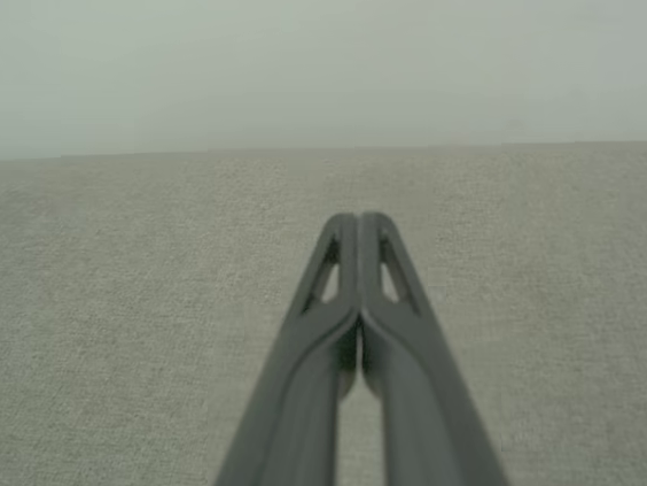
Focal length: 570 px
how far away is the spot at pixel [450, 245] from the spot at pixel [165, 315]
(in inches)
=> about 7.2 inches
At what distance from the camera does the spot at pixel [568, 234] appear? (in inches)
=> about 14.1 inches
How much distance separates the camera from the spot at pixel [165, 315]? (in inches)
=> about 13.6 inches
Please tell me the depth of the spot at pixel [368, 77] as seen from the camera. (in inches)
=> about 25.8 inches
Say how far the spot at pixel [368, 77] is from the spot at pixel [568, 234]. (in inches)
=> about 14.5 inches
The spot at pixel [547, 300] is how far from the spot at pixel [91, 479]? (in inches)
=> about 9.8 inches
